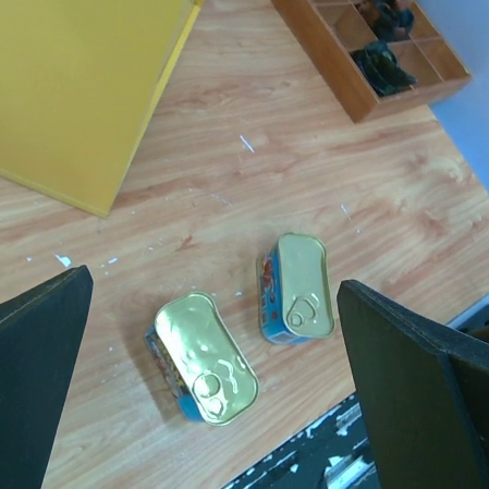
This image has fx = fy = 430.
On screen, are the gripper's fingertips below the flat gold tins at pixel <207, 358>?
No.
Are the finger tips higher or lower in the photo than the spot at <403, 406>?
Higher.
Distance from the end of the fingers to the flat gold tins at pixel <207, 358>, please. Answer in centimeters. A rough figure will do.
Around 20 cm.
